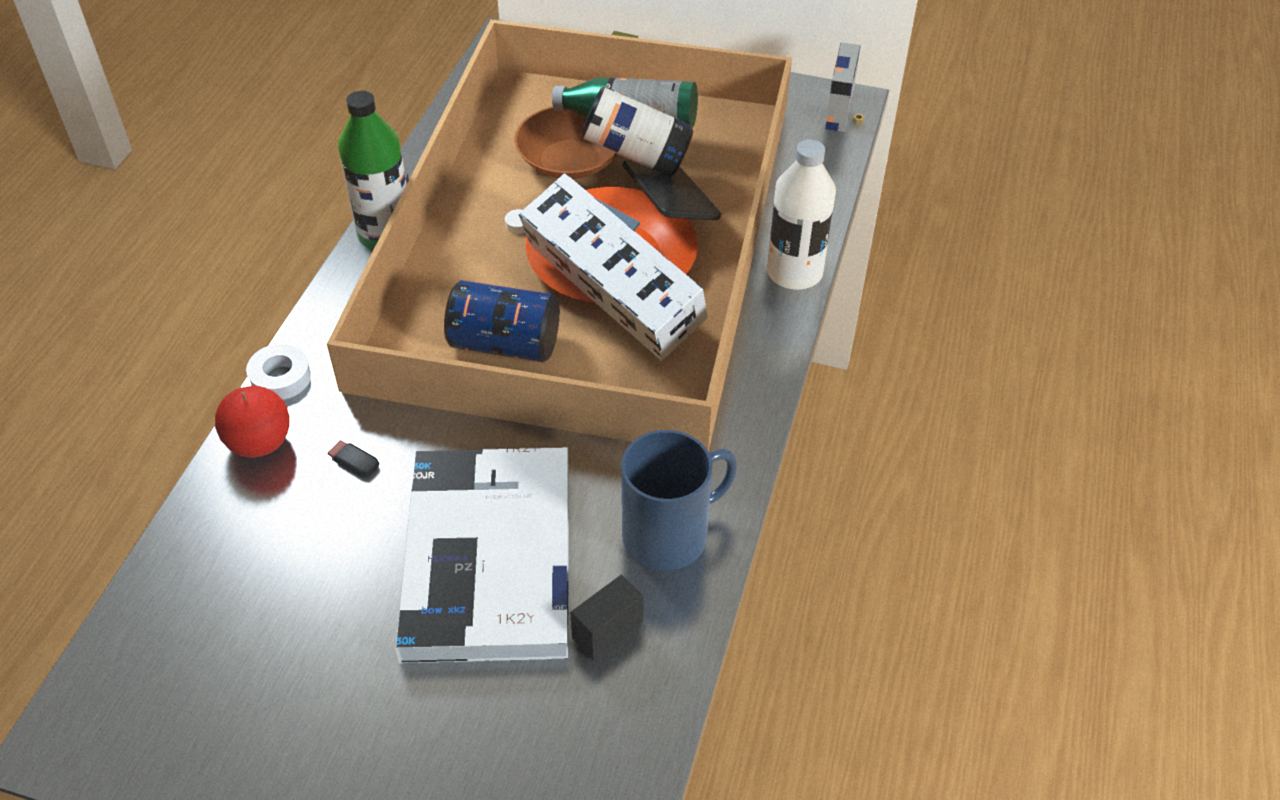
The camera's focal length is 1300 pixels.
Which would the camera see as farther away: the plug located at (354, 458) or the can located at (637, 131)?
I'd go with the can.

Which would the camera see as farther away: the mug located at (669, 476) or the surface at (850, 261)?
I'd go with the surface at (850, 261).

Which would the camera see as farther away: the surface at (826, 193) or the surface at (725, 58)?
I'd go with the surface at (725, 58).

